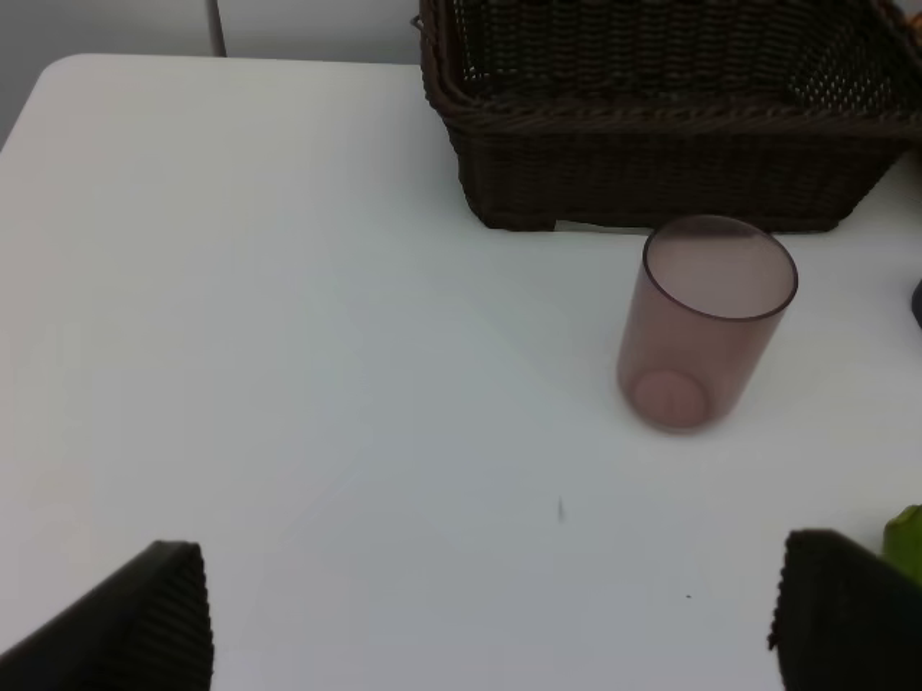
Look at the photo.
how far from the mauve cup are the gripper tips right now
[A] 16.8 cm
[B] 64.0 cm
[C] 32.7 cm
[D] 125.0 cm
C
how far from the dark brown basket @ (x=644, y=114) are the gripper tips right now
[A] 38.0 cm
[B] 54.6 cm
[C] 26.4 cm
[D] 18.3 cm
A
